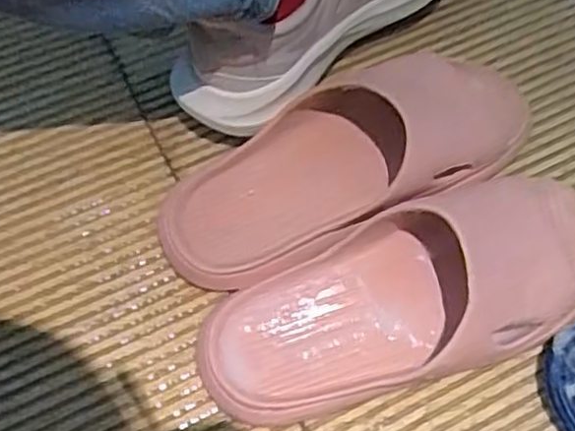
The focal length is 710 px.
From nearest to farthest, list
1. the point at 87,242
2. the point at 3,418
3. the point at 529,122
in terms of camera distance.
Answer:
1. the point at 3,418
2. the point at 87,242
3. the point at 529,122

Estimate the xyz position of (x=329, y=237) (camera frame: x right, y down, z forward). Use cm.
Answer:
(2.6, 1.4, 43.9)

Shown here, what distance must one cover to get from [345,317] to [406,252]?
0.058 metres

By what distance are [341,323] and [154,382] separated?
0.117 metres

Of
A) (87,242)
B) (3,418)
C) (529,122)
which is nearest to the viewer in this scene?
(3,418)

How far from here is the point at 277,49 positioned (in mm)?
436

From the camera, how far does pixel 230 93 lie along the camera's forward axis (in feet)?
1.512

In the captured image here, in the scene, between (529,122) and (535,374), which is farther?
(529,122)

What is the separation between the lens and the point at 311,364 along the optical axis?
1.361ft

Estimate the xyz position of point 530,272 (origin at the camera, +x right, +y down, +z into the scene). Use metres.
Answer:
(0.145, 0.034, 0.421)

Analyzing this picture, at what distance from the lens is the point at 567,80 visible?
547 mm

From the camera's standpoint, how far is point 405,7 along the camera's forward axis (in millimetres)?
516

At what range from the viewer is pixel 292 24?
430 millimetres

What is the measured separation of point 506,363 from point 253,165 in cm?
20.3

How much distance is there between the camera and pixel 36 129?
487 mm

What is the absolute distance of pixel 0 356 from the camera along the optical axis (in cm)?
41.6

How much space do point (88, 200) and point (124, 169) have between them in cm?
3.2

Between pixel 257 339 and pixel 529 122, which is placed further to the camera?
pixel 529 122

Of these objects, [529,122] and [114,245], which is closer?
[114,245]

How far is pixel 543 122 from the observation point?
51.5 cm

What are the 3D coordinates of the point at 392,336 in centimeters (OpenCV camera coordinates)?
(6.3, 7.3, 42.5)

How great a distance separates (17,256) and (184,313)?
0.112 meters

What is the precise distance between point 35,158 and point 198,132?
0.111 m
